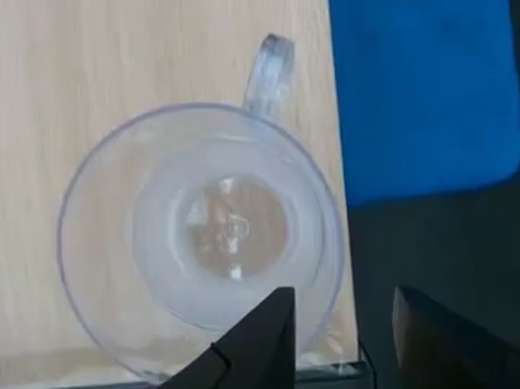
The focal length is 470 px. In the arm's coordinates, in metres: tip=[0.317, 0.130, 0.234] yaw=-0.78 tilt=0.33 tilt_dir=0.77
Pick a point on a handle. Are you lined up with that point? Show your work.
Handle: at (273, 70)
Going straight down, the gripper lands at: (327, 271)
Error right in the image ≈ -0.021 m
Error up in the image ≈ 0.081 m
Image right, in the arm's axes = (cos(yaw), sin(yaw)) = (cos(-0.78), sin(-0.78)) = (0.711, -0.703)
Image up, in the arm's axes = (-sin(yaw), cos(yaw)) = (0.703, 0.711)
Move = error right * image right + error up * image up = -0.021 * (0.711, -0.703) + 0.081 * (0.703, 0.711) = (0.042, 0.072) m
Target = tip + move = (0.317, 0.130) + (0.042, 0.072) = (0.359, 0.202) m
Distance to move = sqrt(0.042^2 + 0.072^2) = 0.083 m
Lined up (within 0.02 m)? 0.083 >= 0.02, so no
